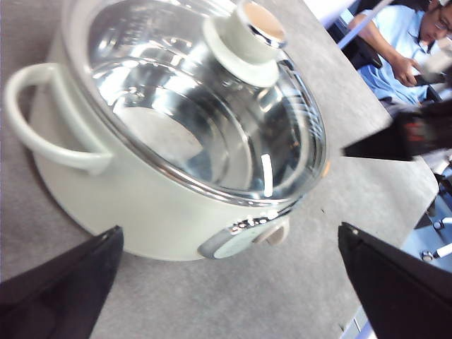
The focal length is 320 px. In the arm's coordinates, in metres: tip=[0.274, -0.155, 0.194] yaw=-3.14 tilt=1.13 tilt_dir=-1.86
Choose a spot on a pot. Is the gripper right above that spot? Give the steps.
Pot: at (182, 140)
Spot straight below the gripper: (110, 331)
Offset right in the image ~ 0.032 m
Offset up in the image ~ 0.217 m
Image right, in the arm's axes = (cos(yaw), sin(yaw)) = (cos(-3.14), sin(-3.14)) = (-1.000, -0.002)
Image up, in the arm's axes = (-sin(yaw), cos(yaw)) = (0.002, -1.000)
Move = offset right * image right + offset up * image up = 0.032 * (-1.000, -0.002) + 0.217 * (0.002, -1.000) = (-0.032, -0.217) m
Goal = tip + move = (0.274, -0.155) + (-0.032, -0.217) = (0.242, -0.372) m
Distance to move = sqrt((-0.032)**2 + (-0.217)**2) = 0.219 m
Lined up (within 0.02 m)? 0.219 >= 0.02, so no
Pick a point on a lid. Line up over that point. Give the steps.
Lid: at (242, 143)
Spot straight below the gripper: (110, 331)
Offset right in the image ~ 0.094 m
Offset up in the image ~ 0.210 m
Image right, in the arm's axes = (cos(yaw), sin(yaw)) = (cos(-3.14), sin(-3.14)) = (-1.000, -0.002)
Image up, in the arm's axes = (-sin(yaw), cos(yaw)) = (0.002, -1.000)
Move = offset right * image right + offset up * image up = 0.094 * (-1.000, -0.002) + 0.210 * (0.002, -1.000) = (-0.094, -0.210) m
Goal = tip + move = (0.274, -0.155) + (-0.094, -0.210) = (0.180, -0.365) m
Distance to move = sqrt((-0.094)**2 + (-0.210)**2) = 0.230 m
Lined up to begin with (within 0.02 m)? 0.230 >= 0.02, so no
